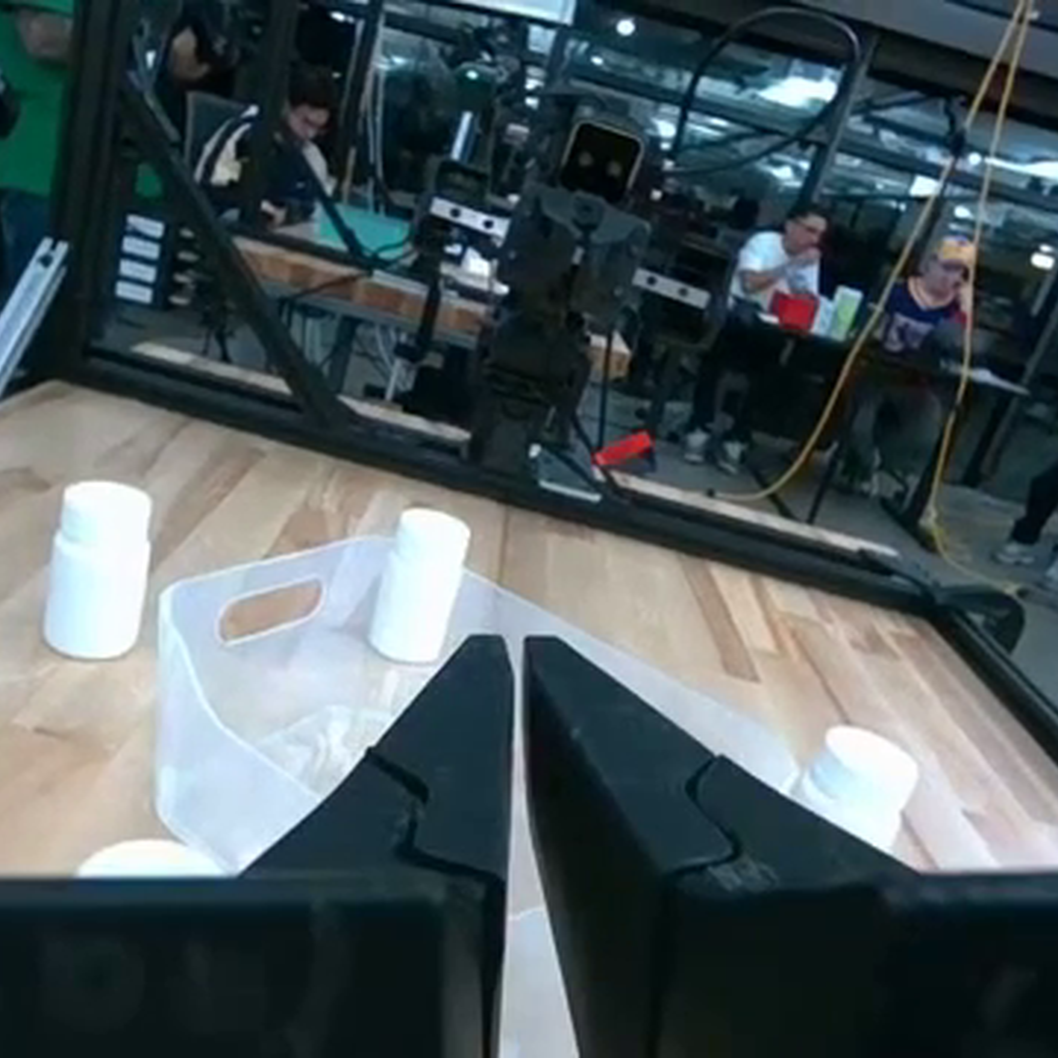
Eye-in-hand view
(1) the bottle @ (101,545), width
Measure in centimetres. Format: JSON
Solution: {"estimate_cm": 3.9}
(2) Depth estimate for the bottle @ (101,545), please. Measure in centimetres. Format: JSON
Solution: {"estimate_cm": 40.6}
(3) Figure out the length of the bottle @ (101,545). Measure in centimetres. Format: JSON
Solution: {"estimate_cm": 7.9}
